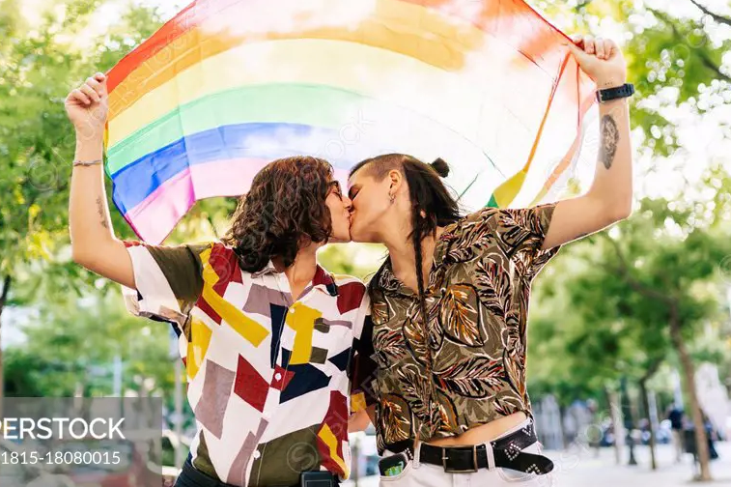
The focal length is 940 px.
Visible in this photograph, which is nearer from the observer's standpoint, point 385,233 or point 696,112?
point 385,233

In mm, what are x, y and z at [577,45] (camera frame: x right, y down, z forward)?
(666, -619, 2942)

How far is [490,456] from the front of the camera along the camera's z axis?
8.95 ft

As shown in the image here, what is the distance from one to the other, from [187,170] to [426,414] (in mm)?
1469

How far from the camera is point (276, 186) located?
9.44ft

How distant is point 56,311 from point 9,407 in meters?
19.4

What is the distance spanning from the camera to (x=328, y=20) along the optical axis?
348cm

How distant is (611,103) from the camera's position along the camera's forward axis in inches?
112

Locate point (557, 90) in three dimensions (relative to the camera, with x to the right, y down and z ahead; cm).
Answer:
(68, -54, 334)

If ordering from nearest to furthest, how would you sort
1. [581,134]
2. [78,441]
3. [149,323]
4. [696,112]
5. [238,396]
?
[238,396] < [581,134] < [696,112] < [78,441] < [149,323]

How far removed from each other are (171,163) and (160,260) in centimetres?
96

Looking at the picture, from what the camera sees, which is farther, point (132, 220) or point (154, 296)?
point (132, 220)

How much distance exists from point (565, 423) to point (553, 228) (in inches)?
2654

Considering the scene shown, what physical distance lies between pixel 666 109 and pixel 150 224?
24.3 ft

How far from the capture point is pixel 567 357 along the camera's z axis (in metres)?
33.2

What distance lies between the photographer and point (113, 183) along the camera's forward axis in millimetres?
3320

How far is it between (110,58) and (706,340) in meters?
41.3

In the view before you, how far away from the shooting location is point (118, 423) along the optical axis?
13.3 m

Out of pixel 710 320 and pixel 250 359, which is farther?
pixel 710 320

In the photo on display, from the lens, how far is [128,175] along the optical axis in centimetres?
340

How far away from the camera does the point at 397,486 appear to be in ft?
9.27

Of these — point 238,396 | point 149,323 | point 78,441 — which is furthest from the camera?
point 149,323

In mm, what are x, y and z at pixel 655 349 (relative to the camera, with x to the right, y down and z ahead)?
(8143, 2971, 26570)
